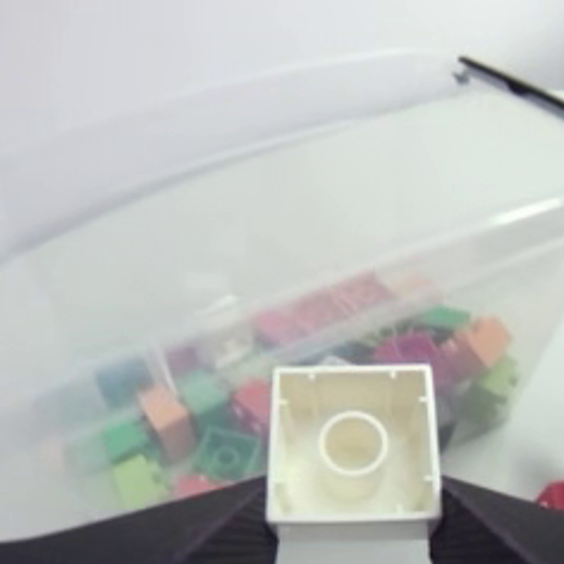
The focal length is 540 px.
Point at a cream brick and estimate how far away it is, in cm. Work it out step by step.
Position in the image: (354, 440)
Edge pixels: (353, 366), (353, 522)
Size in pixels = 522 - 366 = 156 px
Actual size ~ 2.9 cm
Depth = focal length * actual size / size in pixels = 540 * 2.9 / 156 = 10.0 cm
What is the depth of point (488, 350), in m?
0.237
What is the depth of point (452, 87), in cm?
30.1
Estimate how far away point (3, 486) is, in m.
0.285
